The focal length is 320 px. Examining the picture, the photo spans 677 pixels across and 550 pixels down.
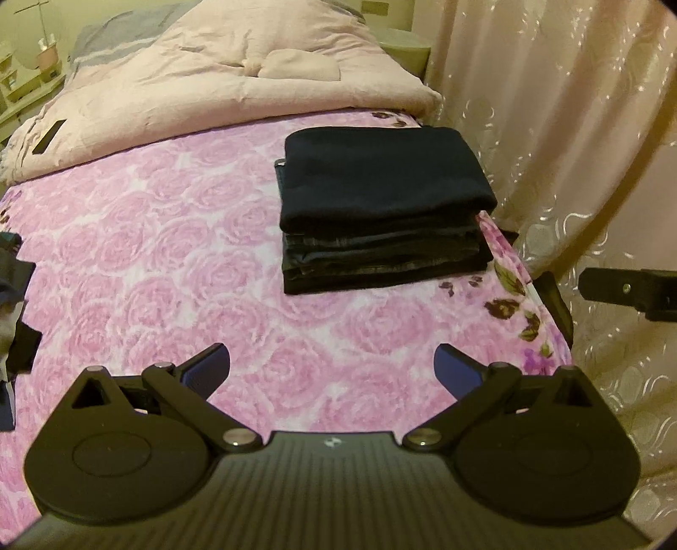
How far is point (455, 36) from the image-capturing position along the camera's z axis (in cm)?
107.8

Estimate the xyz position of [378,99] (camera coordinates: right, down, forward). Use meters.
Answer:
(0.125, -0.504, 0.790)

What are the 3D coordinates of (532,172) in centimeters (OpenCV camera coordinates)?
(73.4, -38.8, 96.0)

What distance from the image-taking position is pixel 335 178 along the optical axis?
445 millimetres

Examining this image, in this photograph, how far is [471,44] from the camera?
1.02 meters

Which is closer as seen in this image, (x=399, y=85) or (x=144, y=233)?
(x=144, y=233)

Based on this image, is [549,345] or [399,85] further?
[399,85]

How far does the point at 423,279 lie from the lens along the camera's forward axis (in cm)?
49.7

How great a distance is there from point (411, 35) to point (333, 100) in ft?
3.87

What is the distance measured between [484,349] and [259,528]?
1.504 ft

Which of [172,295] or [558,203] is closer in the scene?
[172,295]

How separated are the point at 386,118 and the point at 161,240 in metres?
0.66

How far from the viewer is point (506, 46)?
0.86 m

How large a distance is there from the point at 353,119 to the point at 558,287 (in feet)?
3.28

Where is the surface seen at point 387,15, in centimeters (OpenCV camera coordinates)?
(32.4, -160.1, 142.5)

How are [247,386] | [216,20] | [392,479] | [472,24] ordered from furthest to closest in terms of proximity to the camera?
[472,24] > [216,20] > [247,386] > [392,479]

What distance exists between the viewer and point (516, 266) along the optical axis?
0.52m

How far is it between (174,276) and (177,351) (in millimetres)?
140

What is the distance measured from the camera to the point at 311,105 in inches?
30.27

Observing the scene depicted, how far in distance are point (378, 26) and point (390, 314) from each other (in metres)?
1.86

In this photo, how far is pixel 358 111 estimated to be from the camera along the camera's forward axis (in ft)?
2.67

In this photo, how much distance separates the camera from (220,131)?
760 mm

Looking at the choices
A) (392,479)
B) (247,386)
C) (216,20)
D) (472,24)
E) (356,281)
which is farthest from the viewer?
(472,24)
